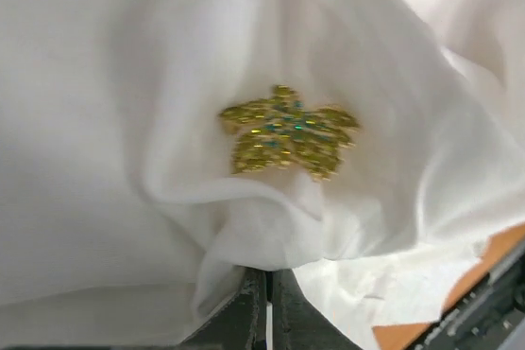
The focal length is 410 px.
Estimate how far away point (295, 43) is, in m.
0.151
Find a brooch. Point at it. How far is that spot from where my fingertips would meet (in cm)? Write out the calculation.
Where the fingertips would meet: at (270, 270), depth ≈ 14.9 cm
Brooch: at (289, 133), depth ≈ 15.4 cm
Ahead = object depth − fingertip depth = 15.4 − 14.9 = 0.5 cm
Right of the fingertips ≈ 0.7 cm
Down from the fingertips ≈ -5.1 cm
Total distance = √(ahead² + right² + down²) = √(0.5² + 0.7² + (-5.1)²) = 5.2 cm
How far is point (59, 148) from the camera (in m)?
0.122
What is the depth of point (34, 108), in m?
0.115
